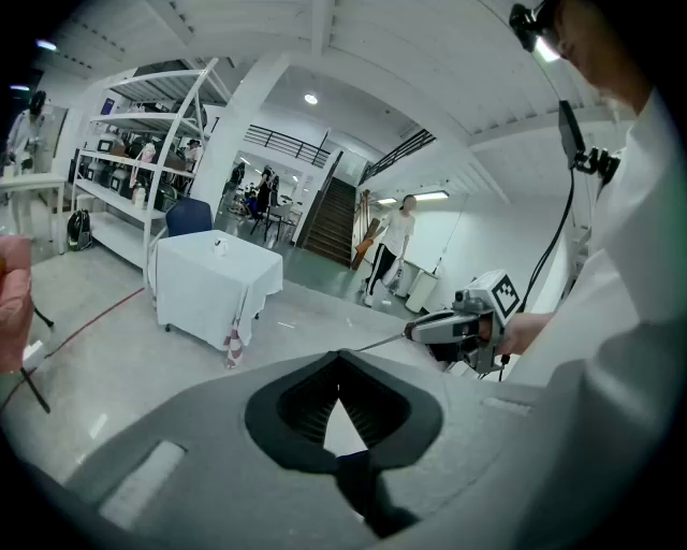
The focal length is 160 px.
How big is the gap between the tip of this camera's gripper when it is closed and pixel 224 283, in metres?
0.824

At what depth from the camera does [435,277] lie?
277.9cm

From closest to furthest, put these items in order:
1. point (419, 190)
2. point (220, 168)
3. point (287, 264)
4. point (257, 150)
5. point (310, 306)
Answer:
point (220, 168)
point (310, 306)
point (287, 264)
point (419, 190)
point (257, 150)

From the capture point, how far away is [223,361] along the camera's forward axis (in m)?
0.881

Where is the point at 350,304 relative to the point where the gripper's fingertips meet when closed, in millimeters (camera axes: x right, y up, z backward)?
(99, -356, -1954)

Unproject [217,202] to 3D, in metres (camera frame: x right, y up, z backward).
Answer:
(-1.346, 0.762, -1.412)

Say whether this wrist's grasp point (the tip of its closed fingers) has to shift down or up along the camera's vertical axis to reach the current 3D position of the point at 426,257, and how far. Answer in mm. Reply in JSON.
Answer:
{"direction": "up", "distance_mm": 403}

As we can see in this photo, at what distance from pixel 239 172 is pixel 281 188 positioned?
6.036ft

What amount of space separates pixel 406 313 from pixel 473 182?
273.8cm

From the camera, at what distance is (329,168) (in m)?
3.516

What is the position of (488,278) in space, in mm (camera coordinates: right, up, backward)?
(235, -9, -207)

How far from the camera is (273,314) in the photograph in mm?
1637

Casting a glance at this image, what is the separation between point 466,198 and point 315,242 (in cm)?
351.9

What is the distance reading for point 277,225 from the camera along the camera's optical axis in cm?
334.1

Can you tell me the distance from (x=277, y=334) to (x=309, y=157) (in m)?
6.924

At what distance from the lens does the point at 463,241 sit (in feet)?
8.595

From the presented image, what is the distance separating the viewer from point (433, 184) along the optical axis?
313.2 cm

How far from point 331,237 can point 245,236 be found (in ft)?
6.673

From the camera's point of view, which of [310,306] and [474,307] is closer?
[474,307]

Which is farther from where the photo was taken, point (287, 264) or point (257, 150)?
point (257, 150)

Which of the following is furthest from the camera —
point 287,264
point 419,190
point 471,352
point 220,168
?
point 419,190

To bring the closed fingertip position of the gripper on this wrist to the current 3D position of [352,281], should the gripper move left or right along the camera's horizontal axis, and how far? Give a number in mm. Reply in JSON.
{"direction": "right", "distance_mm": 180}

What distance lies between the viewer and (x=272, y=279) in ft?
3.730

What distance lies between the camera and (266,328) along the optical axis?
1.415 m

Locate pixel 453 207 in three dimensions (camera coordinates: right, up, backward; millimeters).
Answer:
(2460, 1442, -3029)

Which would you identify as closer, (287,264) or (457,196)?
(287,264)

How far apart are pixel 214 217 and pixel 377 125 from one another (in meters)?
7.288
